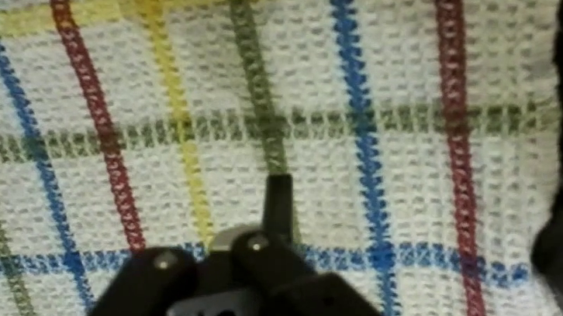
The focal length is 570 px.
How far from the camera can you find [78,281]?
0.216 m

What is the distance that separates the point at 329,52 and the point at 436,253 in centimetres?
6.7

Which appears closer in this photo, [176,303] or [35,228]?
[176,303]

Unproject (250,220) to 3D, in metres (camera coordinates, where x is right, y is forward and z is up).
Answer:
(-0.010, 0.181, -0.020)

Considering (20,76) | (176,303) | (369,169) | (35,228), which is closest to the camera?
(176,303)

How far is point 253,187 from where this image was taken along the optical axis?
0.177m

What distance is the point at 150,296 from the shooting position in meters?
0.105

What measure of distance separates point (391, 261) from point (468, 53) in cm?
6.7

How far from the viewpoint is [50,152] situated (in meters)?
0.199

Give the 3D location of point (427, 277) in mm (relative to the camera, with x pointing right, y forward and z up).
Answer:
(44, 171, -36)

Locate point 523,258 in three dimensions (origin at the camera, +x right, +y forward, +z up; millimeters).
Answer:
(68, 156, -28)

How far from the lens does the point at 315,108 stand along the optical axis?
0.163 metres

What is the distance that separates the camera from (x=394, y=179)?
0.163 metres

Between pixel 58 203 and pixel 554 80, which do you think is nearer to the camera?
pixel 554 80

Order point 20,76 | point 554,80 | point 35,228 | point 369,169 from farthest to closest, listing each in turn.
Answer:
point 35,228 > point 20,76 > point 369,169 > point 554,80

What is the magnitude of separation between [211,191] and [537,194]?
0.096 m

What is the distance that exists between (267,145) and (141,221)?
5.6cm

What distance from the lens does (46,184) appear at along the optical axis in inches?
8.03

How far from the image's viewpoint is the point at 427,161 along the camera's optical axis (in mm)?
158

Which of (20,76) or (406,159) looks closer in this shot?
(406,159)

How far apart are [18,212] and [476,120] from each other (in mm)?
163

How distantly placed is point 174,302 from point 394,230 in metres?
0.081

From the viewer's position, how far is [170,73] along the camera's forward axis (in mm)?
174
